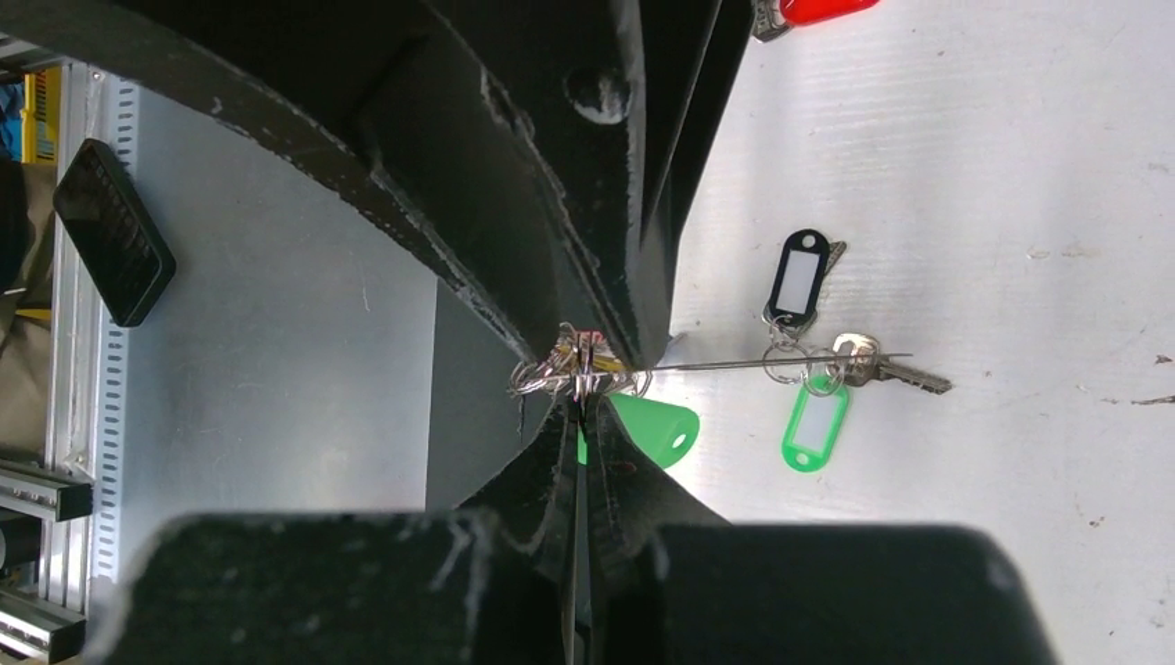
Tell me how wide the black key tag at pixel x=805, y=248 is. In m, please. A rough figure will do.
0.02 meters

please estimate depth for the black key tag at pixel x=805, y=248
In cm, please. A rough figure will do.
Depth: 29 centimeters.

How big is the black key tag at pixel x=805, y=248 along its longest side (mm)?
That's around 48 millimeters.

